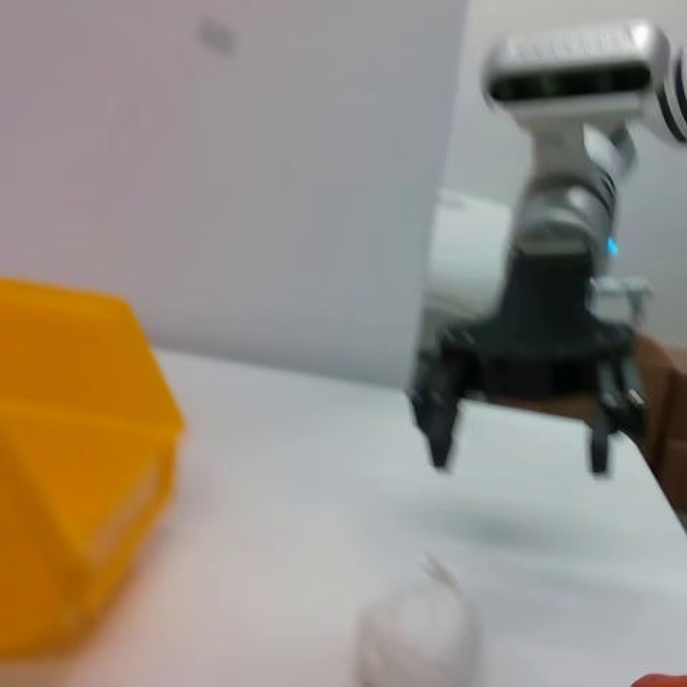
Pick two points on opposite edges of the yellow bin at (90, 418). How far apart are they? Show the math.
Real size ≈ 15.5 cm
Edges: (91, 294), (91, 621)
Apparent size = 621 − 294 = 327 px
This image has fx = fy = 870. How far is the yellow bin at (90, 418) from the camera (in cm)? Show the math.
Depth = focal length × real size / apparent size = 870 × 15.5 / 327 = 41.2 cm
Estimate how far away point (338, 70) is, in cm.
75.3
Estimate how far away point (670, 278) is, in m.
2.965
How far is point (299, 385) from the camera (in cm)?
74.2
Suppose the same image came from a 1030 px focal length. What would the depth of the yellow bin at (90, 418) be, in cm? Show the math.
Depth = focal length × real size / apparent size = 1030 × 15.5 / 327 = 48.8 cm
